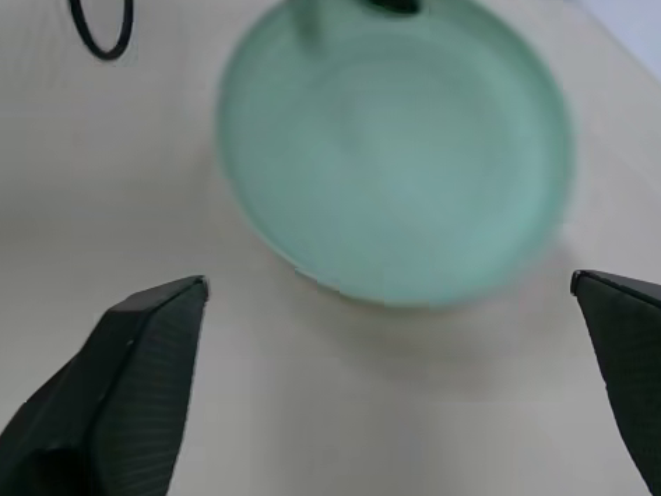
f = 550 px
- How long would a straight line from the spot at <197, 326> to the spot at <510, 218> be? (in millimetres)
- approx. 239 millimetres
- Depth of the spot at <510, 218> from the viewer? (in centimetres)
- approx. 30.2 centimetres
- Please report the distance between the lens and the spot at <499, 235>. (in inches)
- approx. 11.7 inches
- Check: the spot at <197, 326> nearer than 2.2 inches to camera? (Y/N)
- N
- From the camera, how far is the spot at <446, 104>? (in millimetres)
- approx. 324 millimetres
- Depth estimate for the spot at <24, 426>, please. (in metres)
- approx. 0.062 metres
